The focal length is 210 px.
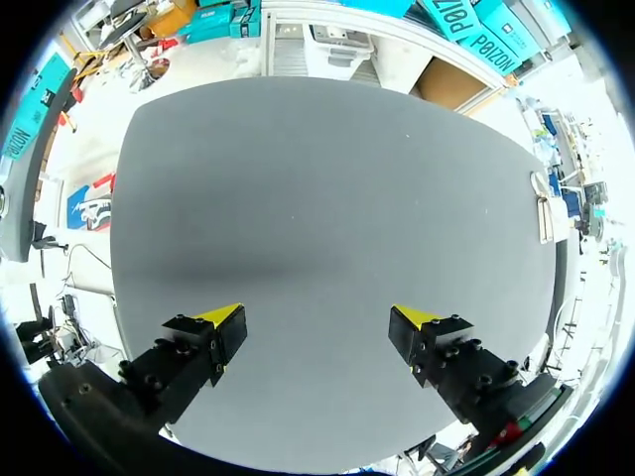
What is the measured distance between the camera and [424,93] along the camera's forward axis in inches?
40.94

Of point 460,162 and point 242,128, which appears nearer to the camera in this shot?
point 242,128

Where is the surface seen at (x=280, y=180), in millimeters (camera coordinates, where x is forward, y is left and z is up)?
(227, 41, 62)

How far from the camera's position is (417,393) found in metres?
0.245

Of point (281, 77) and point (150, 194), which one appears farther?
point (281, 77)

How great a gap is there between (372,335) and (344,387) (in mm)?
84

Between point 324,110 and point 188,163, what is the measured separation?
187 mm

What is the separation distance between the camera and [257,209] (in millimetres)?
221

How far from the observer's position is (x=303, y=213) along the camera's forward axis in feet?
0.753

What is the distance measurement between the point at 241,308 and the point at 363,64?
154.8 cm

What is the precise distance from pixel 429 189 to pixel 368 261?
0.456 feet

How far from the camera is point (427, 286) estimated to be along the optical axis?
253 mm

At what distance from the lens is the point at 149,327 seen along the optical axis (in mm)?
185

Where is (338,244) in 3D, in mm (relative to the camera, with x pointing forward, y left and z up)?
(234, -24, -9)

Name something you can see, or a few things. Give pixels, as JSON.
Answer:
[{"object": "bag", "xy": [545, 208]}]

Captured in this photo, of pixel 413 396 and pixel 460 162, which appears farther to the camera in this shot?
pixel 460 162

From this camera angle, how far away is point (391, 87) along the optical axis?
3.380 ft

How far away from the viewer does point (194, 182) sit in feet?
0.685
